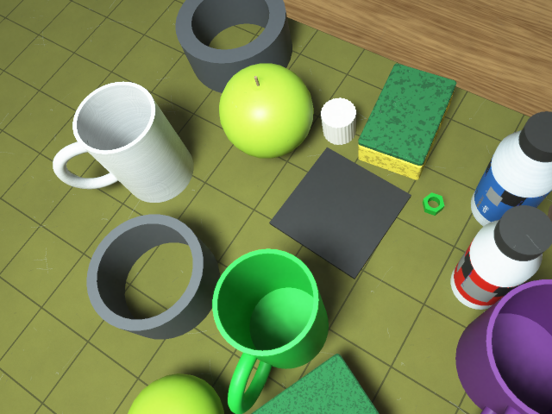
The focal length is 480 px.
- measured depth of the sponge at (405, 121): 410 millimeters
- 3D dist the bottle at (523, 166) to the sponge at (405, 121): 124 millimeters
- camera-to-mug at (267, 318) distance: 394 millimeters
